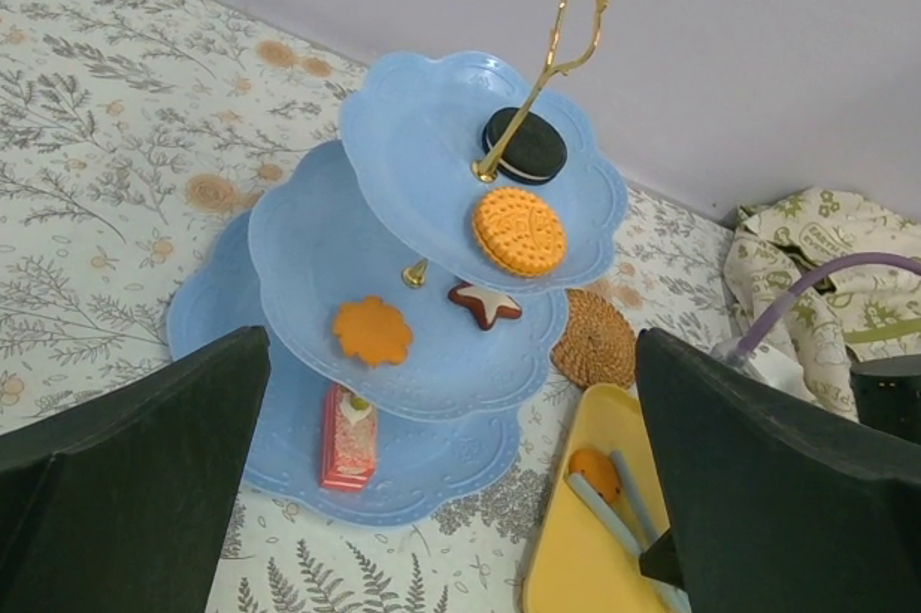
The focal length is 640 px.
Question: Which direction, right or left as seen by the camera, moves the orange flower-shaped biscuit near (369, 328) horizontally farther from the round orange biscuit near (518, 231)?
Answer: left

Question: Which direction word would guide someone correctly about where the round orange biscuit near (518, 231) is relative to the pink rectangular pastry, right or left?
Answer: right

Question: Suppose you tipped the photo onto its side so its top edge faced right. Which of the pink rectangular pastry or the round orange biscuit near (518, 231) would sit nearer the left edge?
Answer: the pink rectangular pastry

